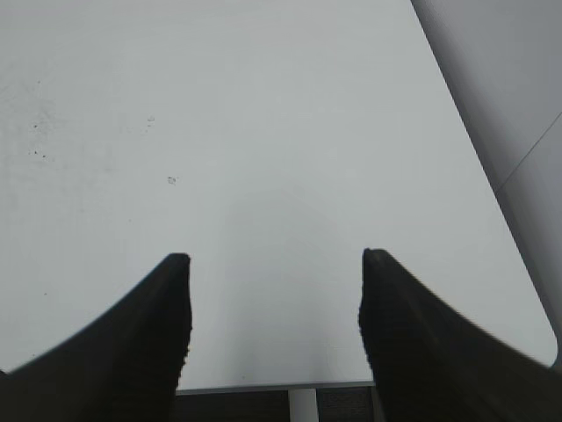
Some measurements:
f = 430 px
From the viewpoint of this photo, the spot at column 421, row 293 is ninety-five millimetres away.
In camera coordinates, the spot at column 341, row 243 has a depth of three hundred seventy-nine millimetres.
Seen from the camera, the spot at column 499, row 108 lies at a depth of four hundred eighty-three millimetres.
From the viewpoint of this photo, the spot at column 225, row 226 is three hundred seventy-nine millimetres away.
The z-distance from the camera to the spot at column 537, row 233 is four hundred twenty-nine millimetres.
